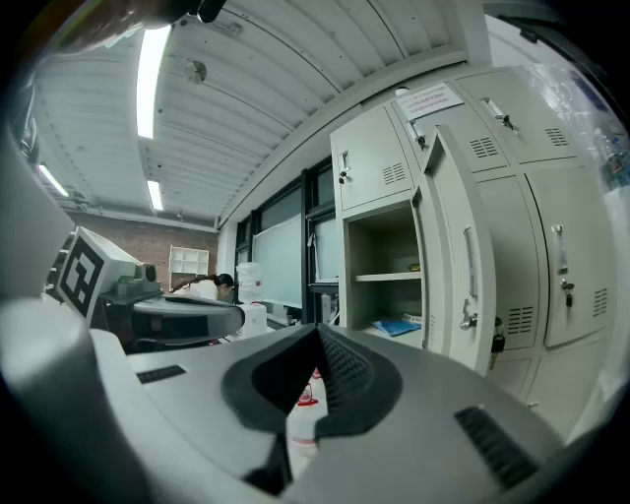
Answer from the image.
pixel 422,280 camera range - 1 foot.
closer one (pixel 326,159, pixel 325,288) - Pixel 325,288.
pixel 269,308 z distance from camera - 8 feet.
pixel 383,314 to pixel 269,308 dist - 7 feet.
